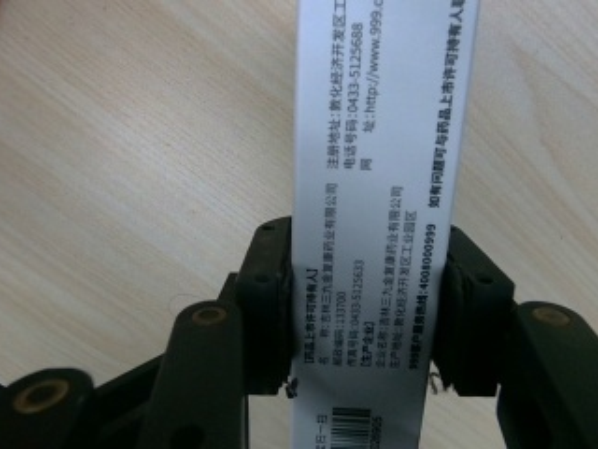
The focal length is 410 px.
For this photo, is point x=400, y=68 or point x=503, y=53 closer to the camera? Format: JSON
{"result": "point x=400, y=68"}
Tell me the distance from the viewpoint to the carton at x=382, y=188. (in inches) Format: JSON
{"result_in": 2.9}
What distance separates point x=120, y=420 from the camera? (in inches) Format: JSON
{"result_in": 2.4}
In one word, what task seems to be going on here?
Grasping
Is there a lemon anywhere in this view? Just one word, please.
No
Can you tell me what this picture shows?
A black two-fingered gripper holds a long white box printed with Chinese text above a light wood-grain surface.
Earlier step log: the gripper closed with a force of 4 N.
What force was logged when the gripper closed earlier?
The gripper closed with a force of 4 N.
